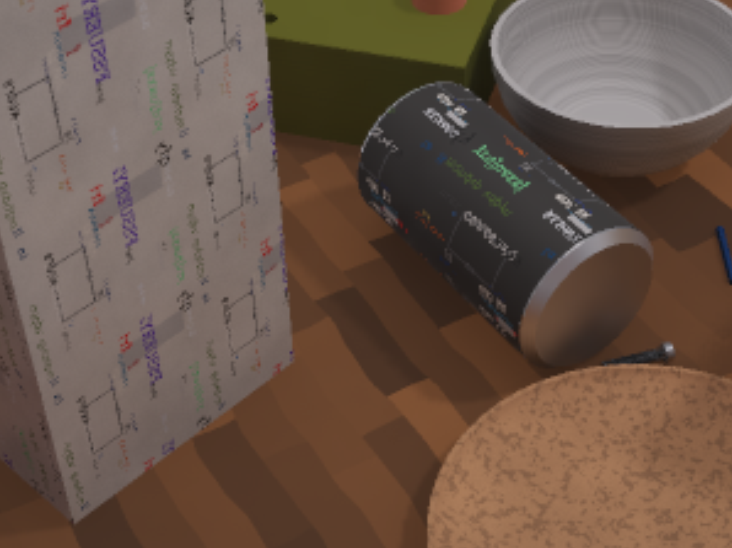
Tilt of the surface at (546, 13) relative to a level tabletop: 77°
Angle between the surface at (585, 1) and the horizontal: 78°
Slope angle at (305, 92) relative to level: 90°
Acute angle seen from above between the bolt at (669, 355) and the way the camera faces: 75°
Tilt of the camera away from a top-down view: 47°
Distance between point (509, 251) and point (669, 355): 8.2 centimeters
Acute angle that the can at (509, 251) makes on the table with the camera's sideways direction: 57°
